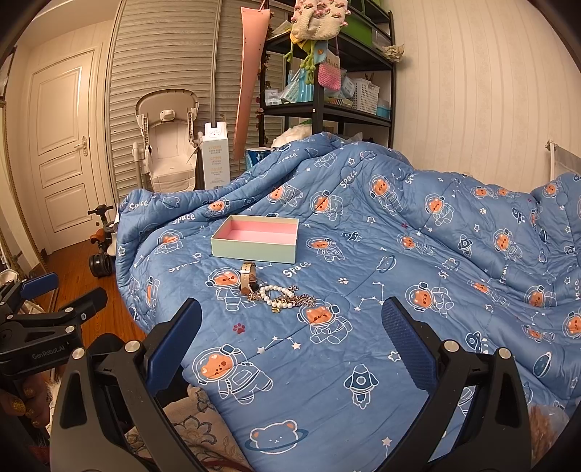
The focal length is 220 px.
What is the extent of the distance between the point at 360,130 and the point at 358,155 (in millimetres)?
1109

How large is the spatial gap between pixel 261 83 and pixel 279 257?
1.147 meters

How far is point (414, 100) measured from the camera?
3.770 ft

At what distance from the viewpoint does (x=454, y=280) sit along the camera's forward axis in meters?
0.408

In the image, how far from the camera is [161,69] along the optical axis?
1.130 meters

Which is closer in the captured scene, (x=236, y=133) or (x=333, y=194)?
(x=333, y=194)

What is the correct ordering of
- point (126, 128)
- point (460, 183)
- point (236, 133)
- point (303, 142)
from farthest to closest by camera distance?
1. point (126, 128)
2. point (236, 133)
3. point (303, 142)
4. point (460, 183)

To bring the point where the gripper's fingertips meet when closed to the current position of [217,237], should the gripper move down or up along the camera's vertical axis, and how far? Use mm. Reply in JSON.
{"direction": "up", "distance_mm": 28}

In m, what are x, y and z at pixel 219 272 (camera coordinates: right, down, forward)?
(-0.152, 0.082, 0.462)

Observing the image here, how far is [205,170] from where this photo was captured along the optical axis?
883 mm

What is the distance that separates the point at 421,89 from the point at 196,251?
1.601 meters

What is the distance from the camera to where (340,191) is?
67.6 centimetres

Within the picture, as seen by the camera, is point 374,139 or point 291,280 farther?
point 374,139

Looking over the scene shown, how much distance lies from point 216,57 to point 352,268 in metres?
1.926

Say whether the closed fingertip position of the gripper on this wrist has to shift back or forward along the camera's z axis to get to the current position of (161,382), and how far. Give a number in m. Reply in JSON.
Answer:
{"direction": "back", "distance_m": 0.068}

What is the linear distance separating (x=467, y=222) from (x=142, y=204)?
3.138 ft

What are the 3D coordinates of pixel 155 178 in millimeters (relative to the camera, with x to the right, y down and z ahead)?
(-897, -374, 1260)

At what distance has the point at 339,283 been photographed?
0.452 m

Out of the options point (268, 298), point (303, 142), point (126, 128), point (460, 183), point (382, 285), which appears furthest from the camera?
point (126, 128)

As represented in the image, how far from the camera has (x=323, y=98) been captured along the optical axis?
87.2cm

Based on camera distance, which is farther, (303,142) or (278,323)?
(303,142)

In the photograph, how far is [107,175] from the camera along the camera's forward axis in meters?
1.216

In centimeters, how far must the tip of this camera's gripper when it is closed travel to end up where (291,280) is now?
33.1

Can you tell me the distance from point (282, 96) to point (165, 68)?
1.031 meters

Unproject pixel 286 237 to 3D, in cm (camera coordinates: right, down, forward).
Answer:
(-1.0, 0.8, 61.6)

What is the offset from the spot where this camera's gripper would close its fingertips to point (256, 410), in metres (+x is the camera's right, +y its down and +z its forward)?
(-0.042, 0.179, 0.079)

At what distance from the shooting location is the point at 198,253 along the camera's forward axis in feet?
1.710
